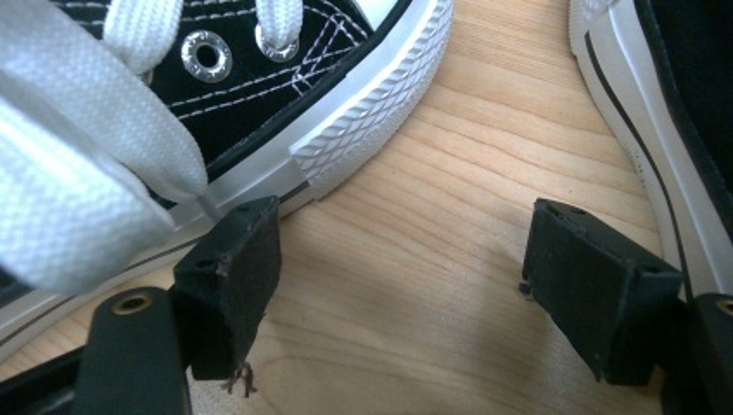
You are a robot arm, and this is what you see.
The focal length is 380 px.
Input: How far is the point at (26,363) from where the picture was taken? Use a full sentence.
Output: The distance from the camera to the point at (26,363) is 96 mm.
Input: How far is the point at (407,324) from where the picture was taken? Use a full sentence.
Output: The distance from the camera to the point at (407,324) is 100 mm.
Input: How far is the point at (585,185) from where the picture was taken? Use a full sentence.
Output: The distance from the camera to the point at (585,185) is 120 mm.
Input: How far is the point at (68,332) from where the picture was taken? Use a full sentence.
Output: The distance from the camera to the point at (68,332) is 99 mm.
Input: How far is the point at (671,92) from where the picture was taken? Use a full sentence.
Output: The distance from the camera to the point at (671,92) is 100 mm.
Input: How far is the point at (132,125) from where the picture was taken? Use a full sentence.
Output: The distance from the camera to the point at (132,125) is 63 mm.
